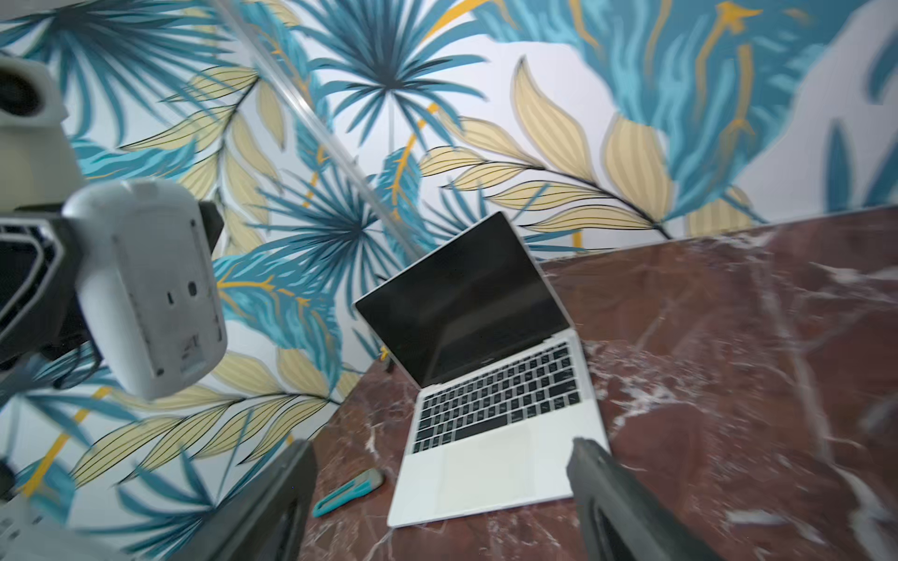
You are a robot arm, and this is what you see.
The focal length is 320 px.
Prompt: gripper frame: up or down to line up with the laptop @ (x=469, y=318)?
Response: Down

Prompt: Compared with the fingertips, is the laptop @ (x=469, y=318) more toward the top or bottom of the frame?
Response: Top

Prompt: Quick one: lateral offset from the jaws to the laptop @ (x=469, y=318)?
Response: Right by 4.2 centimeters

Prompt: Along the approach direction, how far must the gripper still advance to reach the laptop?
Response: About 36.9 centimeters

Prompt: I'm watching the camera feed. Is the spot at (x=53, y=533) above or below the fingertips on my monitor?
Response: Below

